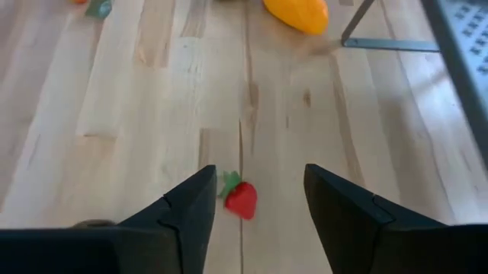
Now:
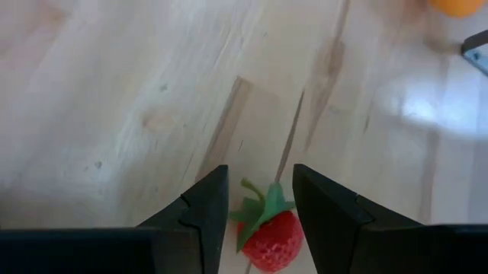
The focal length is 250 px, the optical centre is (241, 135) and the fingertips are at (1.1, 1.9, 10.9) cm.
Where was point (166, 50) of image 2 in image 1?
[162, 133]
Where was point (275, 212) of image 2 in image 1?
[236, 184]
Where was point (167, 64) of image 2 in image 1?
[165, 138]
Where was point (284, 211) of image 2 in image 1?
[240, 183]
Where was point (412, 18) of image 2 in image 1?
[298, 45]
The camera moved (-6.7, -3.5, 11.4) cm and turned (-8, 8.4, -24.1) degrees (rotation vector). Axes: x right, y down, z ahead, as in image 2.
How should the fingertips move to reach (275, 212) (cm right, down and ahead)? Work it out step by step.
Same point in image 1: (236, 184)
Lens distortion: small
Without the rotation = (236, 184) rotated by (8, -8.4, 24.1) degrees = (188, 136)
Parallax in x = 188 − 275 = -87 px
Pixels from centre = 188 − 241 = -53 px
Depth = (focal length × move right − pixels from centre × move ahead) ÷ parallax = (250 × (-6.7) − (-53) × 11.4) ÷ (-87) = (-1675 − (-604.2)) ÷ (-87) = -1070.8 ÷ (-87) = 12.3 cm
Right of the camera = (x − centre x) × depth ÷ focal length = (275 − 241) × 12.3 ÷ 250 = 1.7 cm
Down from the camera = (y − centre y) × depth ÷ focal length = (212 − 135) × 12.3 ÷ 250 = 3.8 cm
From the fingertips = (right, down, depth) − fingertips = (1.7, 3.8, 12.3) − (1.1, 1.9, 10.9) = (0.6, 1.9, 1.4) cm
Is that point where the fingertips would close? no
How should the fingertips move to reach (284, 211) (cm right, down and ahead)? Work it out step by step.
Same point in image 1: (240, 183)
Lens distortion: small
Without the rotation = (240, 183) rotated by (8, -8.4, 24.1) degrees = (192, 137)
Parallax in x = 192 − 284 = -92 px
Pixels from centre = 192 − 241 = -49 px
Depth = (focal length × move right − pixels from centre × move ahead) ÷ parallax = (250 × (-6.7) − (-49) × 11.4) ÷ (-92) = (-1675 − (-558.6)) ÷ (-92) = -1116.4 ÷ (-92) = 12.1 cm
Right of the camera = (x − centre x) × depth ÷ focal length = (284 − 241) × 12.1 ÷ 250 = 2.1 cm
Down from the camera = (y − centre y) × depth ÷ focal length = (211 − 135) × 12.1 ÷ 250 = 3.7 cm
From the fingertips = (right, down, depth) − fingertips = (2.1, 3.7, 12.1) − (1.1, 1.9, 10.9) = (1.0, 1.8, 1.2) cm
Is that point where the fingertips would close? no
